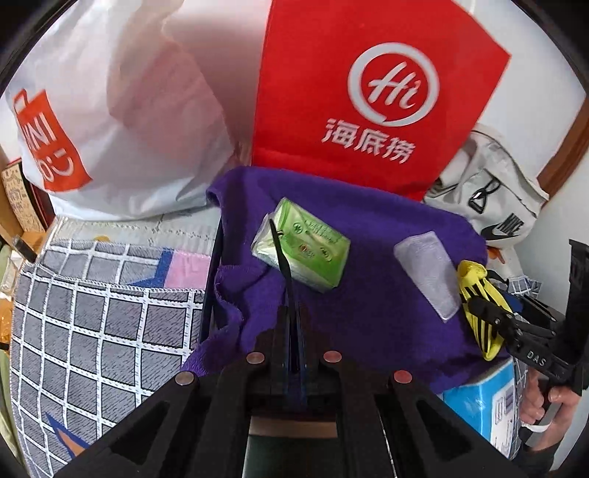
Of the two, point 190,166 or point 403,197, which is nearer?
point 190,166

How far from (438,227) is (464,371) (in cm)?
19.2

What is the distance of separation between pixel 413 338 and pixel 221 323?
0.178m

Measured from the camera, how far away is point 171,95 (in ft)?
0.367

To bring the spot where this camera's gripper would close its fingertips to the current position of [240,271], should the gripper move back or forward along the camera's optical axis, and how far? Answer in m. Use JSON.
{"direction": "forward", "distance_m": 0.048}

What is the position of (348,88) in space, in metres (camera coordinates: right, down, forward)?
(0.049, -0.140, 0.147)

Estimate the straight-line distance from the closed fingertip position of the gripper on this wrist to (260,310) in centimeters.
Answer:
5.3

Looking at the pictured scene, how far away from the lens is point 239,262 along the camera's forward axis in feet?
0.596

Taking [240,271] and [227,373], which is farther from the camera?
[240,271]

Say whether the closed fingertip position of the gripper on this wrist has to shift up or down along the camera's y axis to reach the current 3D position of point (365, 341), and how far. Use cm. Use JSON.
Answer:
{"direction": "down", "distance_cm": 4.1}

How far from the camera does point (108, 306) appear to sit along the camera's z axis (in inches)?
5.91

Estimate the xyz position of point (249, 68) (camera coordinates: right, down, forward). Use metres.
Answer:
(-0.050, -0.223, 0.199)

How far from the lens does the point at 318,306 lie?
0.191 meters

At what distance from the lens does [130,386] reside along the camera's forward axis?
12.5 centimetres

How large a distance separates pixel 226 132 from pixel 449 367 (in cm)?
33.2

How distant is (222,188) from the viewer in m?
0.181

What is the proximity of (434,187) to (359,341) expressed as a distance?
25.7cm

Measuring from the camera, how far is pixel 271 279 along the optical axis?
0.191 meters

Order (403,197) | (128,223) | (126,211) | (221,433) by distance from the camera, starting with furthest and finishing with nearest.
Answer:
1. (403,197)
2. (128,223)
3. (126,211)
4. (221,433)

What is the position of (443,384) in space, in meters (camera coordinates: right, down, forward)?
(0.134, 0.114, 0.142)

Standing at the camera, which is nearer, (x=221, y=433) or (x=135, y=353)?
(x=221, y=433)

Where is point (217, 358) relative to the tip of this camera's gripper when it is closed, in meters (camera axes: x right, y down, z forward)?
(-0.048, 0.032, 0.000)

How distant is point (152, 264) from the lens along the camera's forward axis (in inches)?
7.08

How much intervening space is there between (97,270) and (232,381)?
0.643 feet

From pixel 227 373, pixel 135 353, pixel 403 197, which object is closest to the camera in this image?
pixel 227 373

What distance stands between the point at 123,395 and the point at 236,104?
1.065ft

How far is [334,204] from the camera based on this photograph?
236mm
